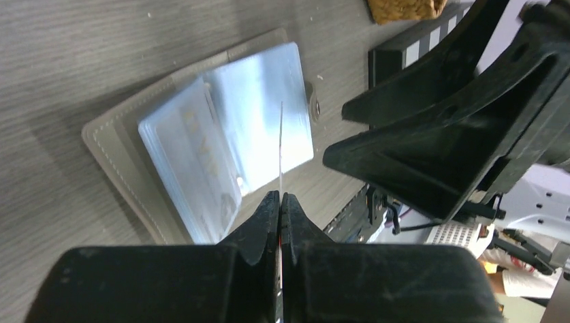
The point at 507,131 is how far from the camera?
Options: 5.7 centimeters | 12.5 centimeters | 2.7 centimeters | 27.0 centimeters
-> 12.5 centimeters
The point at 523,88 is how far from the camera?
Options: 5.6 centimeters | 11.9 centimeters
-> 11.9 centimeters
The point at 273,78 is how far from the camera?
Options: 20.4 centimeters | 36.4 centimeters
-> 20.4 centimeters
The point at 323,66 is how far from the camera?
Options: 18.8 centimeters | 39.2 centimeters | 27.2 centimeters
-> 27.2 centimeters
The point at 222,268 is how far from the camera?
Options: 1.2 centimeters | 2.0 centimeters | 3.4 centimeters | 5.6 centimeters
-> 3.4 centimeters
